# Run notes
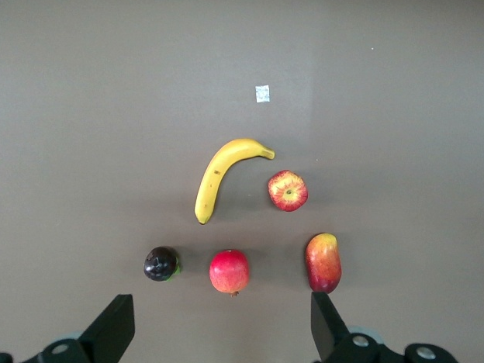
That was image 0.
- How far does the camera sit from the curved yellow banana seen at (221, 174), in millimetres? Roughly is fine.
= 543
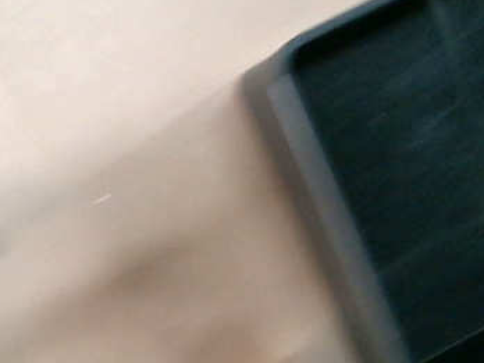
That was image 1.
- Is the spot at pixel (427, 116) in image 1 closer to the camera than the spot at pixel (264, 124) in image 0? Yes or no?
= Yes
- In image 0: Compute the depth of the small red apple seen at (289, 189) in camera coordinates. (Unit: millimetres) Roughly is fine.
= 522
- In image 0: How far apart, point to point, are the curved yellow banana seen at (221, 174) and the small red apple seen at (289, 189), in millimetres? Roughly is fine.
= 123
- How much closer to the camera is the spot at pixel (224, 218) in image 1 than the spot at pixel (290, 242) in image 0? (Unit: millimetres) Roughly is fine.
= 281
